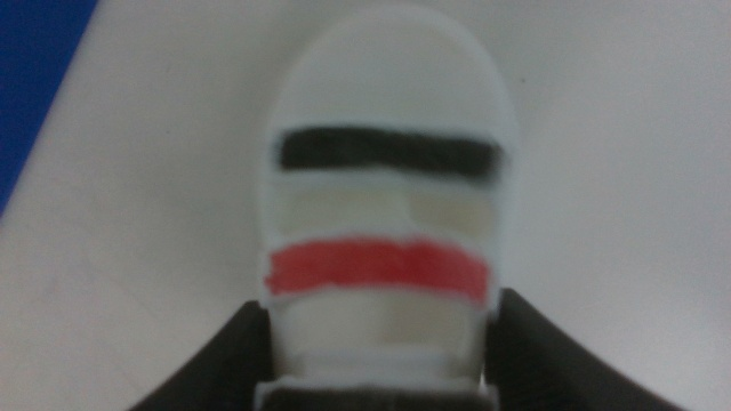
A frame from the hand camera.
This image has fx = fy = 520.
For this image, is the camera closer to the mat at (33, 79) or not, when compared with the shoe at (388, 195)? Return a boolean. False
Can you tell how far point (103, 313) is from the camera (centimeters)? ~13.4 centimeters
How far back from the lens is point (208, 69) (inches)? ~4.6 inches
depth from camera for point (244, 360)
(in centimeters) ~9.4 centimeters
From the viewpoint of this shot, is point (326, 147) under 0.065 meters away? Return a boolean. False
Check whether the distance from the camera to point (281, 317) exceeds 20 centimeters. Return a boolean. False
